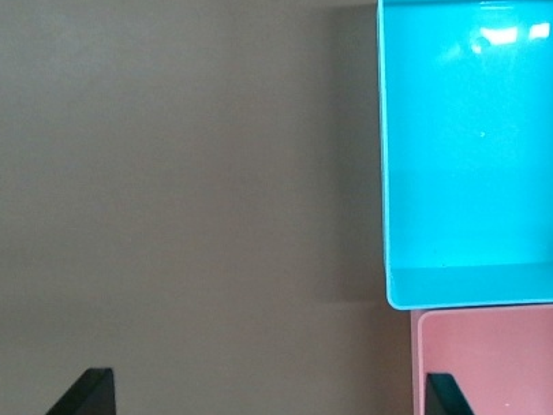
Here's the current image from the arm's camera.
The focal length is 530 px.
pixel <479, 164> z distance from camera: 581 mm
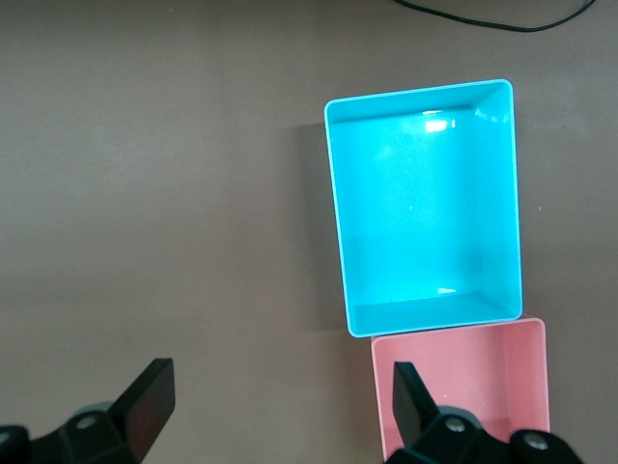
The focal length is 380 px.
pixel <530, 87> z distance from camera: 564 mm
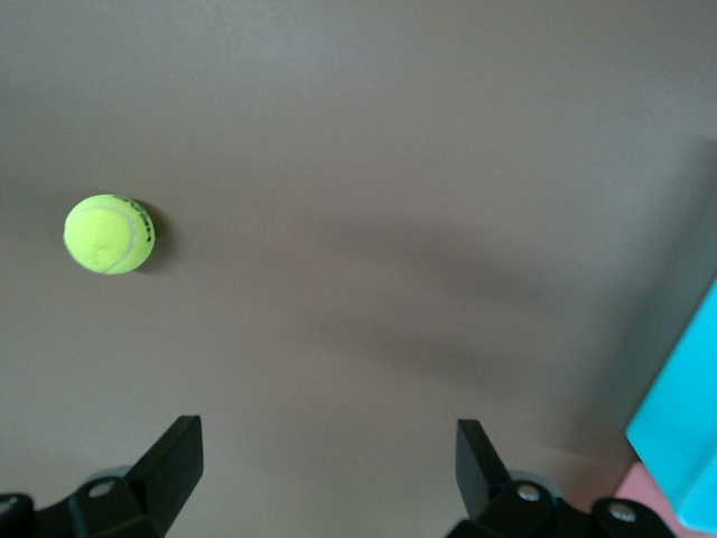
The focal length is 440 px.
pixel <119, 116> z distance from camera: 370 mm
